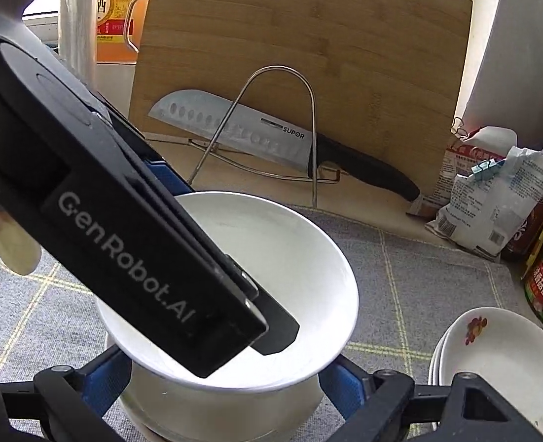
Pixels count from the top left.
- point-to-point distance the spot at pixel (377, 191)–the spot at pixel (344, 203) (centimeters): 7
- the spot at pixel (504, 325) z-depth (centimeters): 26
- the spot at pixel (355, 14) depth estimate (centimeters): 34
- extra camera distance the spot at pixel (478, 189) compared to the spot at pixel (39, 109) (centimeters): 34
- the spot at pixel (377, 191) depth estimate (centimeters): 48
